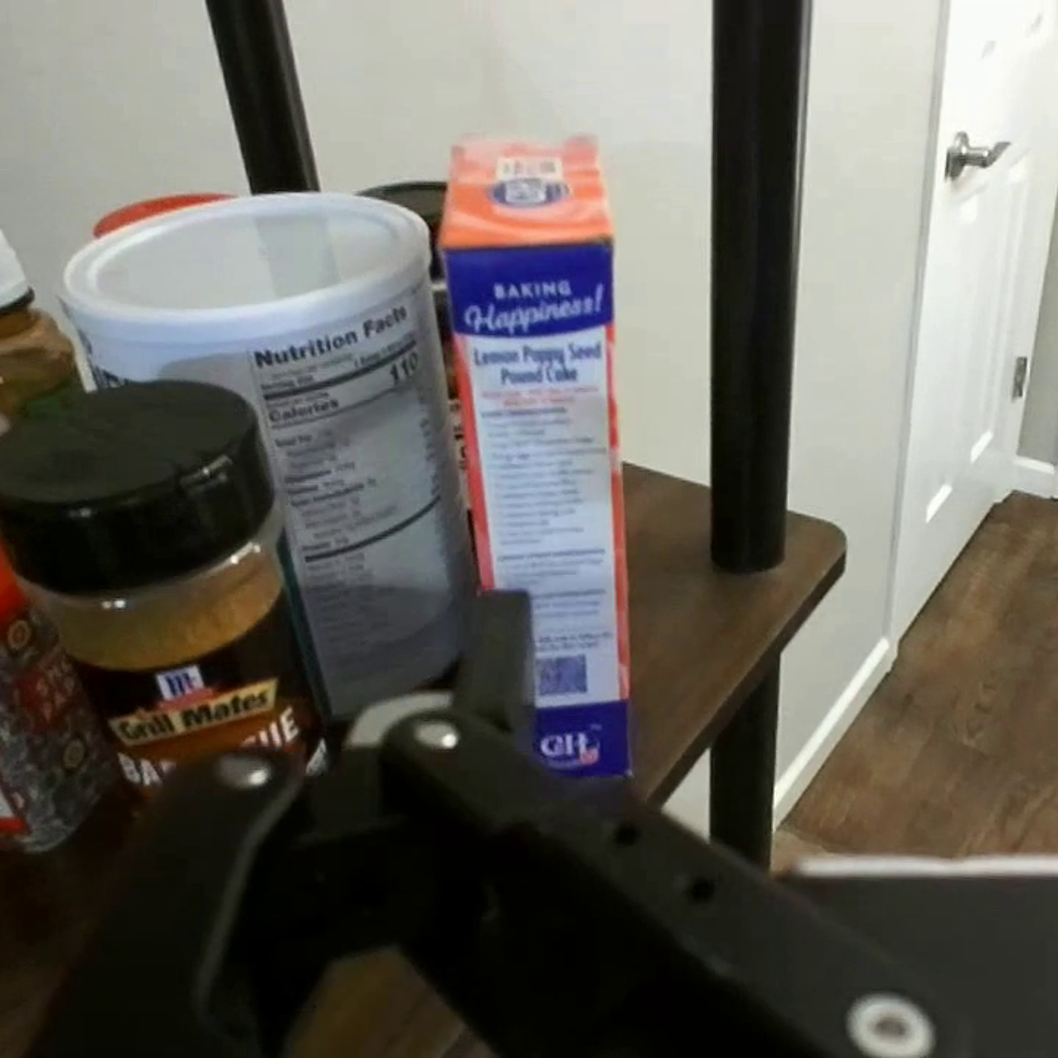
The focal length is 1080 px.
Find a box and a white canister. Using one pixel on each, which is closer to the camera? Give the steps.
Box: at (528, 210), depth ≈ 25.1 cm
White canister: at (325, 343), depth ≈ 28.1 cm
Comparison: 25.1 < 28.1
Answer: box
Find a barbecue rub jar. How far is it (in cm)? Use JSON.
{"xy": [124, 487], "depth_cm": 20.6}
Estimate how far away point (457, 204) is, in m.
0.254
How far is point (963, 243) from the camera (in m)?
1.736
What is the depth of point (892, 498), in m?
1.864
